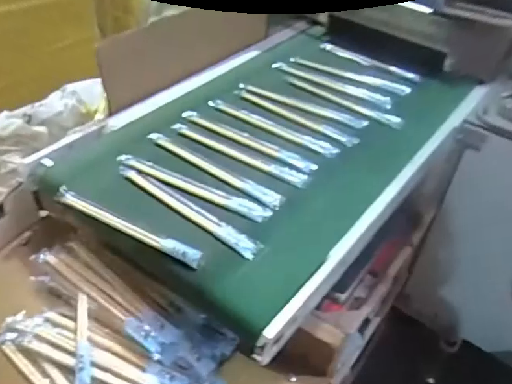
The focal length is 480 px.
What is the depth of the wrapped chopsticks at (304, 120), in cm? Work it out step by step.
Edge pixels: (239, 88), (354, 145)
Physical size ≈ 20.8 cm
Size in the image = √((354 - 239)² + (145 - 88)²) = 128 px
Distance = focal length × physical size / size in the image = 480 × 20.8 / 128 = 78.0 cm
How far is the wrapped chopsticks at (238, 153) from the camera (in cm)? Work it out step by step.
Edge pixels: (170, 127), (307, 183)
Physical size ≈ 21.4 cm
Size in the image = √((307 - 170)² + (183 - 127)²) = 148 px
Distance = focal length × physical size / size in the image = 480 × 21.4 / 148 = 69.4 cm
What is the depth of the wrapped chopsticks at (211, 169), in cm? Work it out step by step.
Edge pixels: (147, 136), (281, 204)
Physical size ≈ 20.9 cm
Size in the image = √((281 - 147)² + (204 - 136)²) = 150 px
Distance = focal length × physical size / size in the image = 480 × 20.9 / 150 = 66.9 cm
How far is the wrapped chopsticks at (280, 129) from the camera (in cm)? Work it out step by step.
Edge pixels: (208, 102), (337, 153)
Physical size ≈ 21.9 cm
Size in the image = √((337 - 208)² + (153 - 102)²) = 139 px
Distance = focal length × physical size / size in the image = 480 × 21.9 / 139 = 75.6 cm
